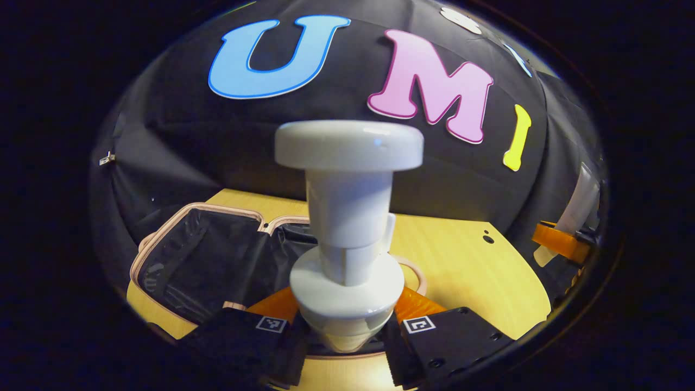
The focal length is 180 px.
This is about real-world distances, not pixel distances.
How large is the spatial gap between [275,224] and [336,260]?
0.321 m

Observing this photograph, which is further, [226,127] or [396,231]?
[396,231]

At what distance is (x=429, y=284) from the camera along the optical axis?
327mm

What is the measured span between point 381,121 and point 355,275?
0.372m

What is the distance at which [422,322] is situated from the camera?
6.3 centimetres

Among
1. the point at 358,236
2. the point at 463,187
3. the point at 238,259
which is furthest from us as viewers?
the point at 463,187

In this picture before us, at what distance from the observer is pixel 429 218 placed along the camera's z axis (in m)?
0.603

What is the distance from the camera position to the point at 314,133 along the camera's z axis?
4.3 cm

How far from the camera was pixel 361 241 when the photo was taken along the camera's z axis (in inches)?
2.42

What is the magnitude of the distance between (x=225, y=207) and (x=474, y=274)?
0.684 meters

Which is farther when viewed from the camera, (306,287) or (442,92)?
(442,92)

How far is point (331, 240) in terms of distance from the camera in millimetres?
62

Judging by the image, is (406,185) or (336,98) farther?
(406,185)

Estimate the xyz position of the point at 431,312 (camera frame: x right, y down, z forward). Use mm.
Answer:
(48, 78, 76)

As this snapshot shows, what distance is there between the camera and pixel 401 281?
0.265 feet

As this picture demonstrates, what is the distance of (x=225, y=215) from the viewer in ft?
1.095

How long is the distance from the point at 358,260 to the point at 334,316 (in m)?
0.034

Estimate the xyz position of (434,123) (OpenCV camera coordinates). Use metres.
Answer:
(0.202, -0.209, 0.357)

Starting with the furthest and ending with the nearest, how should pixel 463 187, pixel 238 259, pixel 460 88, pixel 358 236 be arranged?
pixel 463 187
pixel 460 88
pixel 238 259
pixel 358 236

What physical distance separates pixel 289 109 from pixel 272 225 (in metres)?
0.283

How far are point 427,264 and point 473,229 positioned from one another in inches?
14.17

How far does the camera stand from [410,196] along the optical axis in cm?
51.9

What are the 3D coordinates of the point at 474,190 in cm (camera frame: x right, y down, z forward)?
(44.0, -3.4, 51.6)
